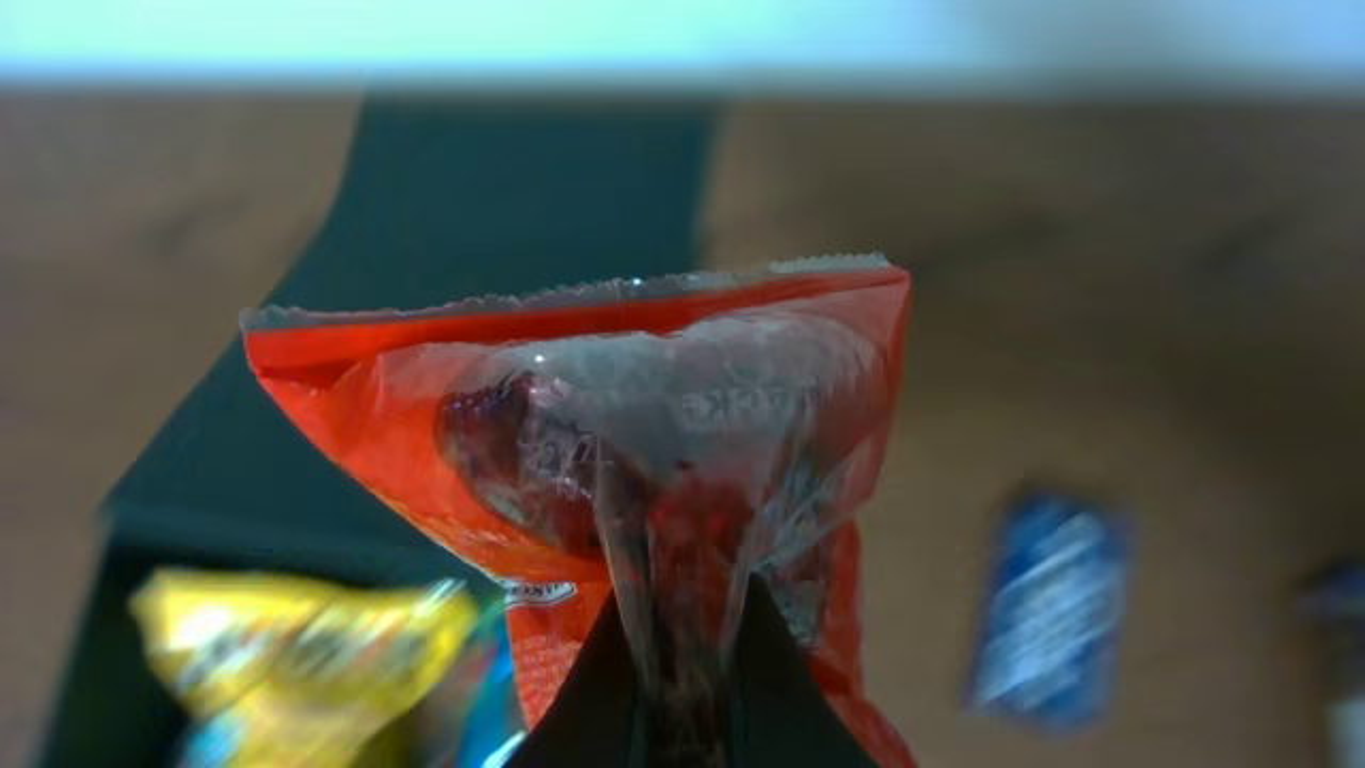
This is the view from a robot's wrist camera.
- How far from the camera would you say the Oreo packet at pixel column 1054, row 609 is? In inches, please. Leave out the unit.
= 10.7
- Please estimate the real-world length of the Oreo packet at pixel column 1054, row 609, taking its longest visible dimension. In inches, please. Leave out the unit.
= 3.5
